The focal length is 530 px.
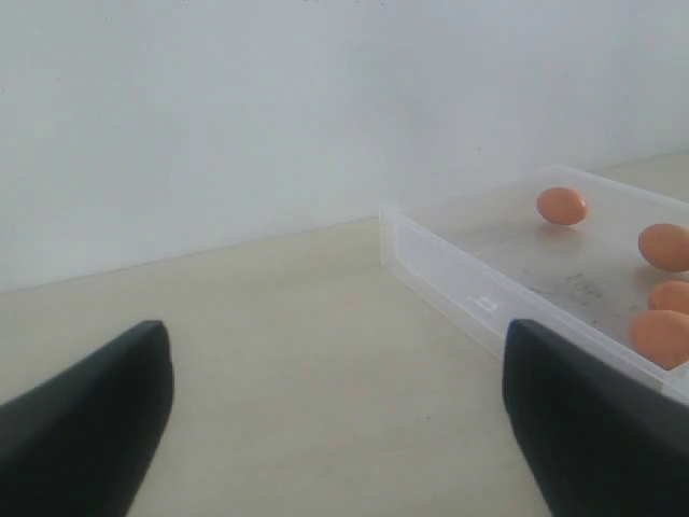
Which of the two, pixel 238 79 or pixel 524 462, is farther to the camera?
pixel 238 79

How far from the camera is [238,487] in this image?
1.135 feet

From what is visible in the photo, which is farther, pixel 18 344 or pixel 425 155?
pixel 425 155

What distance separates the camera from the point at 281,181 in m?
0.649

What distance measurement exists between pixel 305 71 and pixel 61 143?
0.887 ft

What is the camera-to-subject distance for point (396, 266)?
561 mm

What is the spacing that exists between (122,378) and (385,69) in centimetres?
57.5

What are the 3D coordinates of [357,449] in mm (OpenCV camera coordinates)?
(11, 146, 363)

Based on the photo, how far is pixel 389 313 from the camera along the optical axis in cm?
50.7

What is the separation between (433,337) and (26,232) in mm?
460

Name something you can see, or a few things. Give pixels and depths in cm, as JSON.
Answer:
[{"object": "box", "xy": [452, 282], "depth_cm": 47.0}]

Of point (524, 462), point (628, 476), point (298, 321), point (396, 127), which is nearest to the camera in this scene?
point (628, 476)

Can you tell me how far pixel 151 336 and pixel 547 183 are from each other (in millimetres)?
621

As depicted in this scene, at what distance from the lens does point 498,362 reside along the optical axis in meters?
0.427

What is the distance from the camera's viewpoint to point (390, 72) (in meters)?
0.623

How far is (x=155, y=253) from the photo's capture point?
0.649 m

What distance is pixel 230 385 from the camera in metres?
0.437

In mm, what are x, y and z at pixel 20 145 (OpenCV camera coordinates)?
(-333, -92, 555)
